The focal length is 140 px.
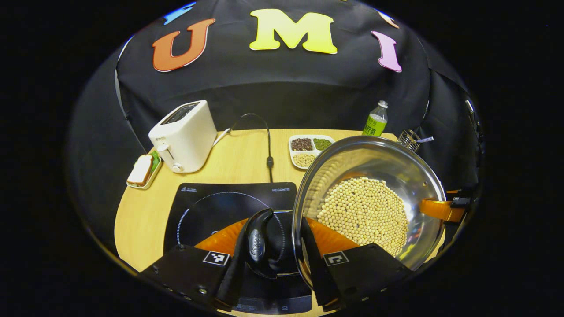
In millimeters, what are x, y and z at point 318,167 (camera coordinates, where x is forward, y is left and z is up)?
(144, -40, -8)

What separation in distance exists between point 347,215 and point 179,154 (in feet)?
1.23

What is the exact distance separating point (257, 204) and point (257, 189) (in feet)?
0.12

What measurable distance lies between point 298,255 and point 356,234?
0.11m

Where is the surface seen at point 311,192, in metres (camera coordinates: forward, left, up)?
(0.150, -0.034, -0.040)

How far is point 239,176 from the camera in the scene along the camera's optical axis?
0.34 m

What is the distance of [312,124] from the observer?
0.61 m

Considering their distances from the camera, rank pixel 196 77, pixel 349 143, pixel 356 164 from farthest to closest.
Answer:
pixel 196 77
pixel 356 164
pixel 349 143

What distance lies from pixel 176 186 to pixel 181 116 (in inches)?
8.48

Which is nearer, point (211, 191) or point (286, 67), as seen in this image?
point (211, 191)

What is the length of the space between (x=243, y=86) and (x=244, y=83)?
1.3 cm

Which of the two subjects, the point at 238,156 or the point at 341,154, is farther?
the point at 238,156

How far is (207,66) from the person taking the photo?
35.2cm

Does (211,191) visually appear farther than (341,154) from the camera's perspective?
Yes

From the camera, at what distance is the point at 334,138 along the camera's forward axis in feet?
1.53

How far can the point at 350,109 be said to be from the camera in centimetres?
55.0

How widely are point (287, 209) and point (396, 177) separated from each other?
8.22 inches

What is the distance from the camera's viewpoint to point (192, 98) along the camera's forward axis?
439mm

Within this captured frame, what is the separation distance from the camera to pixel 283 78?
1.463 feet

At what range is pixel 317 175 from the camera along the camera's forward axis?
5.77 inches

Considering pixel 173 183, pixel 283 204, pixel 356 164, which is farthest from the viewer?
pixel 173 183

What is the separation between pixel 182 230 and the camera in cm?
17.9

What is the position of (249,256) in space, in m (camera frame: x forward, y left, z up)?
(0.078, 0.023, -0.079)
